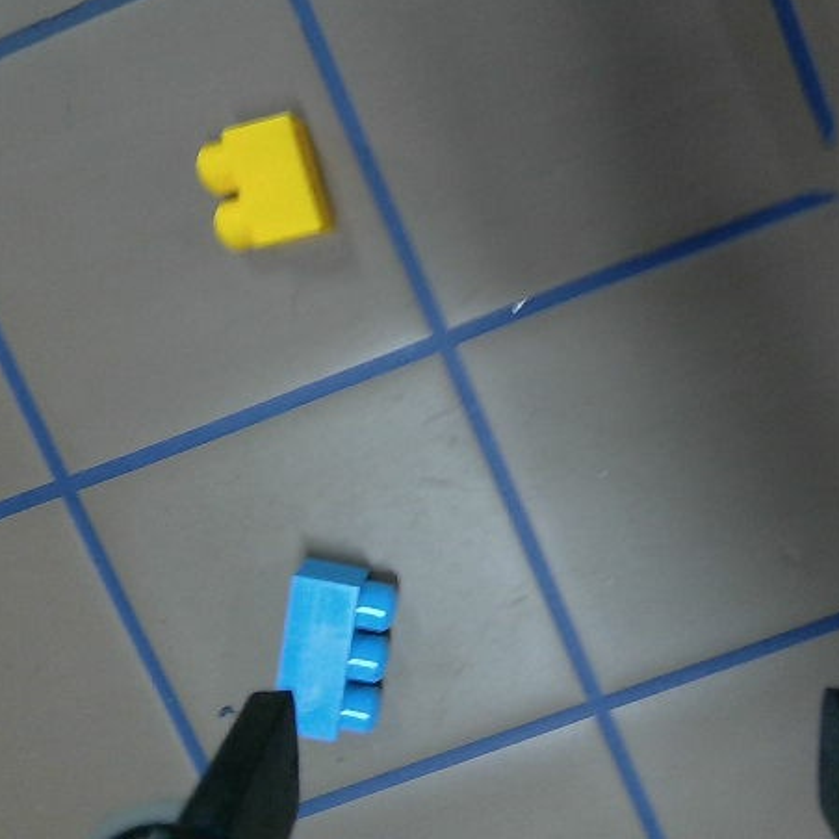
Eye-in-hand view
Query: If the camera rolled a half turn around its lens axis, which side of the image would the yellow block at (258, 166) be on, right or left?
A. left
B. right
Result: B
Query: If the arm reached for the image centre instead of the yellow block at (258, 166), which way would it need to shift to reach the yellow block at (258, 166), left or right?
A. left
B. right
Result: A
